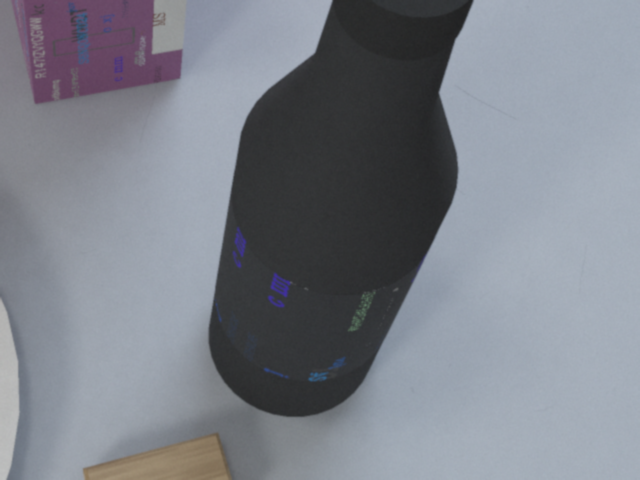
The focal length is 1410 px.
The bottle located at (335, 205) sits 35 centimeters from the camera.
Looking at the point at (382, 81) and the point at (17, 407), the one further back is the point at (17, 407).
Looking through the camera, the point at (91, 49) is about 50 centimeters away.
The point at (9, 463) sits 46 centimeters from the camera.
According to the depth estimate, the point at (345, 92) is 32 centimeters from the camera.
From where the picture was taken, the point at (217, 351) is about 48 centimeters away.
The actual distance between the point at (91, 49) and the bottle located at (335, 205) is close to 18 centimeters.
